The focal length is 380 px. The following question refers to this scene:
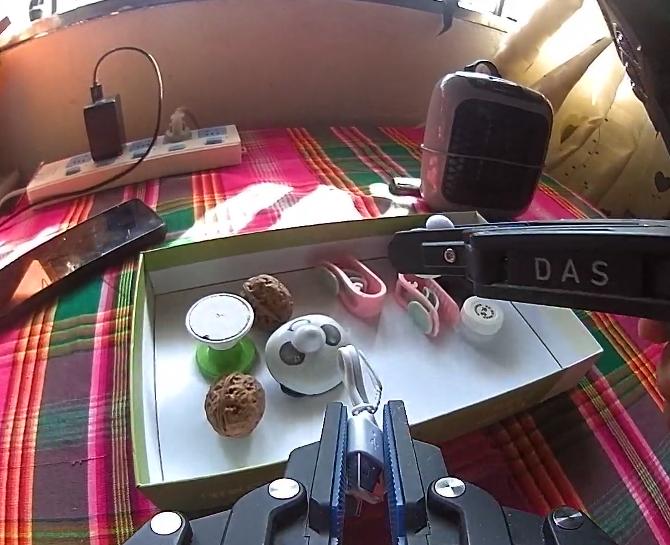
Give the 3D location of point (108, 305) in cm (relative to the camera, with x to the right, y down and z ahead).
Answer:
(-15.3, 1.8, 22.6)

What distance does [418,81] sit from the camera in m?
0.546

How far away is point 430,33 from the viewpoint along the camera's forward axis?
0.500 meters

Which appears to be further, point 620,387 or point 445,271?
point 620,387

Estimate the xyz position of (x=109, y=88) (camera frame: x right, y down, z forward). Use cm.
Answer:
(-31.9, -26.7, 42.9)

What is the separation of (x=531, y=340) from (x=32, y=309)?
1.150 feet

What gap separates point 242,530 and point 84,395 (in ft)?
0.546

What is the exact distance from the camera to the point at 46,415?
6.23 inches

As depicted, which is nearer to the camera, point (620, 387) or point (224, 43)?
point (620, 387)

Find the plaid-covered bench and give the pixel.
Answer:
(20, 389)

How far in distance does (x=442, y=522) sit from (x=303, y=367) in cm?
12.3

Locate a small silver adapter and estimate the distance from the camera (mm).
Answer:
(362, 453), 96 mm

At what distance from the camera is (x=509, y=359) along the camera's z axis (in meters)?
0.213

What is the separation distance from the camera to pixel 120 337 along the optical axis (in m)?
0.207

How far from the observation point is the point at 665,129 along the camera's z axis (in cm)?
7.9

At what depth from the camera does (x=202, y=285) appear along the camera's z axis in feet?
0.787

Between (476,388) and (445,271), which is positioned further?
(476,388)

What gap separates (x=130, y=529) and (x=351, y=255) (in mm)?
214

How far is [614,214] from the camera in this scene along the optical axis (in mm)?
702
